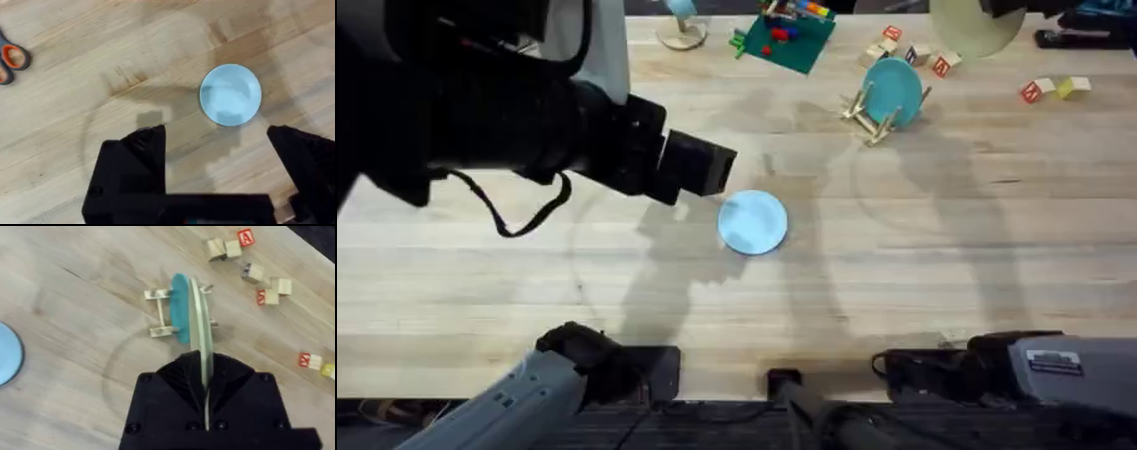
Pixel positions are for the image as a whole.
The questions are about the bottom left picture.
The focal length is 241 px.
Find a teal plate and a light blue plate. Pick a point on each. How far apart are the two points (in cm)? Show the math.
Teal plate: pixel (180, 309), depth ≈ 40.1 cm
Light blue plate: pixel (1, 354), depth ≈ 38.1 cm
Gap in the image plane ≈ 29.3 cm
Depth gap = 40.1 - 38.1 = 2.0 cm
Straight-line distance = √(gap in the image plane² + depth gap²) = √(29.3² + 2.0²) = 29.4 cm
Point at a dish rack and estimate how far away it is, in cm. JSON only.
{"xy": [161, 312], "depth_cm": 44.3}
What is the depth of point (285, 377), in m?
0.53
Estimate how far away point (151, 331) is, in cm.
43.4
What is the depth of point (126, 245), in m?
0.43
